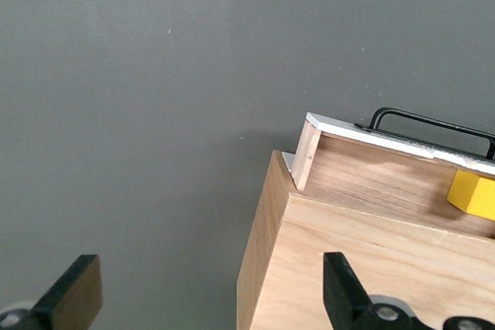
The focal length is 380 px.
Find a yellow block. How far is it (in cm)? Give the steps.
Pixel: (485, 198)
Edge pixels: (475, 215), (485, 178)
Apparent span = √((485 - 475)² + (215 - 178)²) = 38 px
Actual span ≈ 4.8 cm
Depth = focal length × actual span / apparent span = 380 × 4.8 / 38 = 48.0 cm
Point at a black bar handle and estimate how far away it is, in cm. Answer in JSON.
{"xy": [494, 142], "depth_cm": 46.9}
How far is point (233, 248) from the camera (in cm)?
67.9
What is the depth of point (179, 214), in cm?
66.5
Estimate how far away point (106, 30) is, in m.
0.60
